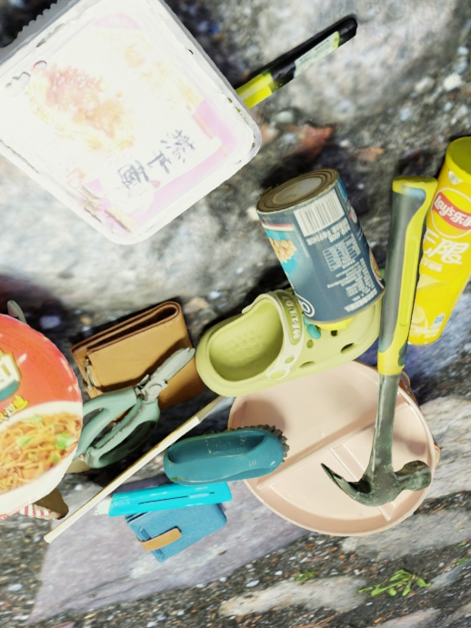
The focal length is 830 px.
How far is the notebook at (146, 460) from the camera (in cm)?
85.5
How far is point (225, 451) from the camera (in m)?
0.866
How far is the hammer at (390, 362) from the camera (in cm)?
77.8
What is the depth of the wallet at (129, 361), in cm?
79.1
